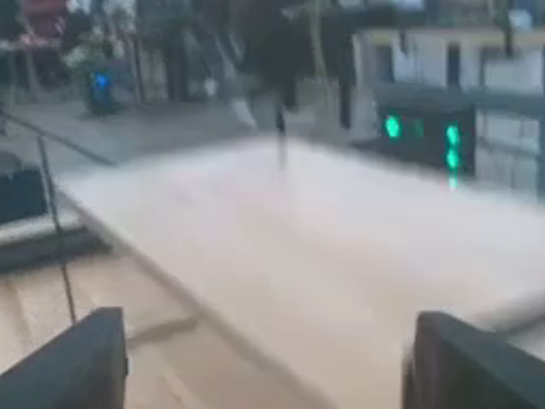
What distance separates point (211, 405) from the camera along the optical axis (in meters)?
0.47

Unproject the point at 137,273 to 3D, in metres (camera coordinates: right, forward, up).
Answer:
(-0.141, 0.704, -0.072)

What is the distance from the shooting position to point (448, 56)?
3390 millimetres

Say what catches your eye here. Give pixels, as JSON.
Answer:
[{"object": "shelf board", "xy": [375, 269]}]

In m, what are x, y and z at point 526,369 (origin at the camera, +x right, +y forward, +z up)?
(0.031, 0.088, -0.021)

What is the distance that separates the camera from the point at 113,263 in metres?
0.74

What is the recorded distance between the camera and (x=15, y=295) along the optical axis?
66.3 centimetres

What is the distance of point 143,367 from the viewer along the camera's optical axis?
1.728ft

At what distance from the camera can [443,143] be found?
11.216ft

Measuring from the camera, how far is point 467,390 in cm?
8.9

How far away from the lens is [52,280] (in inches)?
27.39
